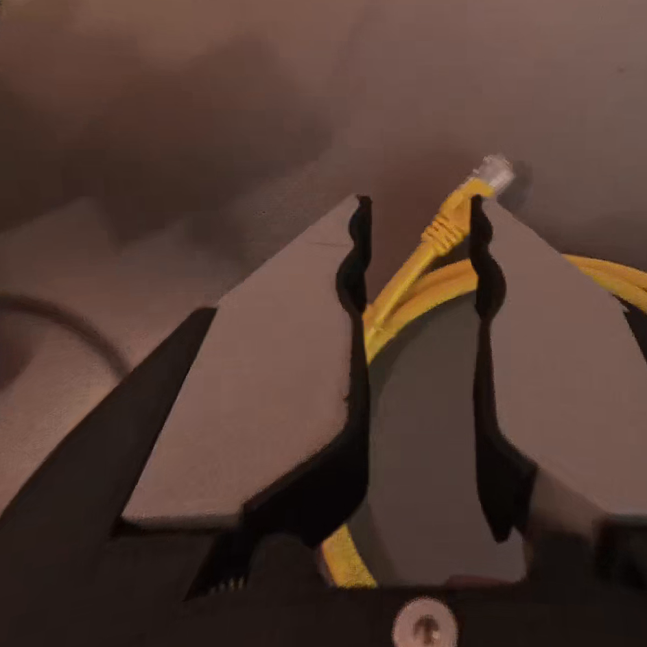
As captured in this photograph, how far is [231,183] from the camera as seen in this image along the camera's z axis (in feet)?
0.744

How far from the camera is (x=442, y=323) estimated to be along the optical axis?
0.626ft

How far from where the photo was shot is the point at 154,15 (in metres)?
0.250

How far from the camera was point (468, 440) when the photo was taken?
0.605 ft

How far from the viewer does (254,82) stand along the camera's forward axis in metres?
0.229

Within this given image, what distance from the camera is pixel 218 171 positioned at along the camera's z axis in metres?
0.230

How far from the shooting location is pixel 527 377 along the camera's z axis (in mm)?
79
